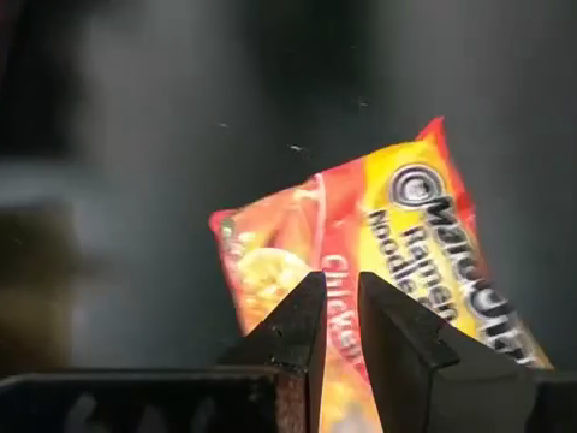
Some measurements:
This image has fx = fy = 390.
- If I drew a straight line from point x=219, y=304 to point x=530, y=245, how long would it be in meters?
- 0.150 m.
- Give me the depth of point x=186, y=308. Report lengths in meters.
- 0.207 m.
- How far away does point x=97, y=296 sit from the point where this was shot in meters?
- 0.226 m.
